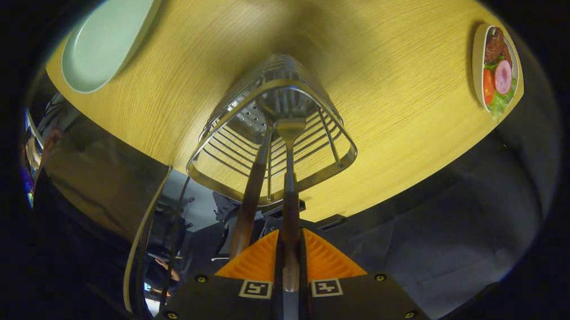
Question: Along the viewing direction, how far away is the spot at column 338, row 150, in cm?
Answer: 27.2 cm

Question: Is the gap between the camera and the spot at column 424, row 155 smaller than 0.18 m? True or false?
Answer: false

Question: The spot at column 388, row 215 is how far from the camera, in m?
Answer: 0.582 m

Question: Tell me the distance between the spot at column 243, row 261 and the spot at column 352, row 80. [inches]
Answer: 8.4 in

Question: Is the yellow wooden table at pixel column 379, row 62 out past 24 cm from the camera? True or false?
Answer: false

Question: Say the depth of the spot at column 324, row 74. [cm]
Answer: 17.1 cm

